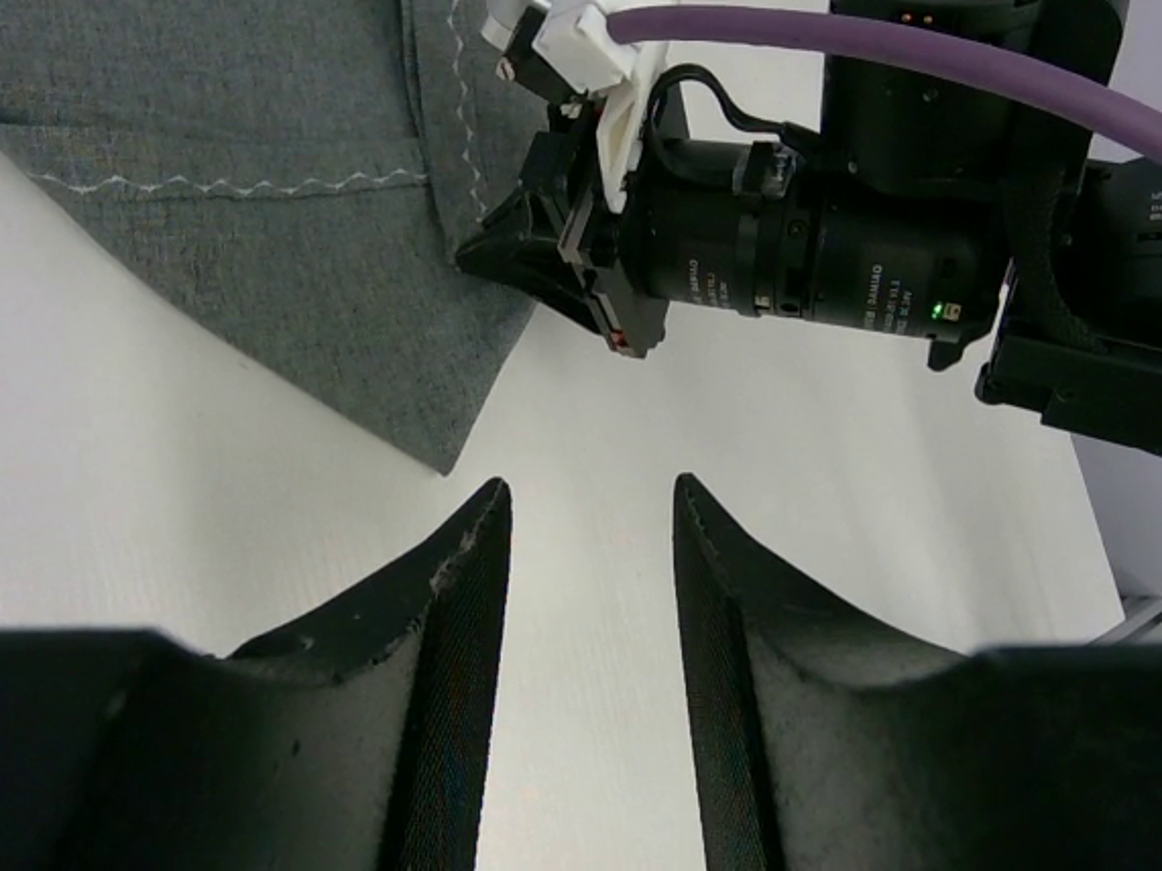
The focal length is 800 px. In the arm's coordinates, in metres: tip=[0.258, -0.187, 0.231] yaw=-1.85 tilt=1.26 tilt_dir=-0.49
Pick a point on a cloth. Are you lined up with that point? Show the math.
Cloth: pixel (249, 86)
Where the gripper would land, going straight down: (298, 575)
Error right in the picture ≈ -0.048 m
Error up in the picture ≈ 0.214 m
Picture right, in the arm's axes = (cos(yaw), sin(yaw)) = (cos(-1.85), sin(-1.85)) = (-0.276, -0.961)
Picture up, in the arm's axes = (-sin(yaw), cos(yaw)) = (0.961, -0.276)
Move = error right × picture right + error up × picture up = -0.048 × (-0.276, -0.961) + 0.214 × (0.961, -0.276) = (0.219, -0.013) m
New position = tip + move = (0.258, -0.187) + (0.219, -0.013) = (0.477, -0.200) m
Distance to move = √(0.219² + (-0.013)²) = 0.219 m
Lined up (within 0.02 m)? 0.219 ≥ 0.02, so no
